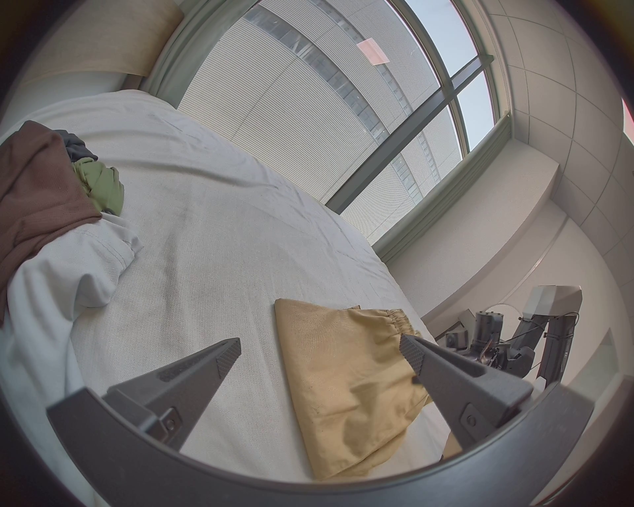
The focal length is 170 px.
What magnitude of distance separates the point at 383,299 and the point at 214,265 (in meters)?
0.647

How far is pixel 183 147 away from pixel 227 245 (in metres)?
0.399

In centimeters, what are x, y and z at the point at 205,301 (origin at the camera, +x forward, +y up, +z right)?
(19.2, -6.1, -14.1)

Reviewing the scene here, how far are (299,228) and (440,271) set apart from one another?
1818 mm

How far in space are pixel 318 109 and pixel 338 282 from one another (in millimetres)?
1157

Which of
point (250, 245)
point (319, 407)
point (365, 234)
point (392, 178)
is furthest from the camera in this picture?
point (365, 234)

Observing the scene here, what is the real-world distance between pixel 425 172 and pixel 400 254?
99.4 cm

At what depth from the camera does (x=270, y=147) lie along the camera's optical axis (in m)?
1.011

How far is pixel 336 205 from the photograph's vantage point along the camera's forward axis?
143.5 centimetres

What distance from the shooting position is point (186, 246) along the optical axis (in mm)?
220

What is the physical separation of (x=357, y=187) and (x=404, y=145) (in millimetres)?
545

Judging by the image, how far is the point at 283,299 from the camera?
270 millimetres

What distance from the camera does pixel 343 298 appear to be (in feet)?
1.470

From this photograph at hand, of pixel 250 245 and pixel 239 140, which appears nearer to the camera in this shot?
pixel 250 245

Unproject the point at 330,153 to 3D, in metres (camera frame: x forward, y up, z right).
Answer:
(1.198, 0.770, 0.115)

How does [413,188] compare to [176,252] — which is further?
[413,188]

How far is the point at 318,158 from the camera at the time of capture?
1193 mm

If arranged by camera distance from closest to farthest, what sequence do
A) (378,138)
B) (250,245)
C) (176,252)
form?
(176,252)
(250,245)
(378,138)

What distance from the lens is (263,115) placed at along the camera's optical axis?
0.864m

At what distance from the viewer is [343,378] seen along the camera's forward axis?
214mm

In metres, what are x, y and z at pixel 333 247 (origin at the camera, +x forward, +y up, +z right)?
(0.688, 0.028, 0.070)

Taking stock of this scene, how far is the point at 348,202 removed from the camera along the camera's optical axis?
141.1cm

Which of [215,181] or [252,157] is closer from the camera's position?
[215,181]
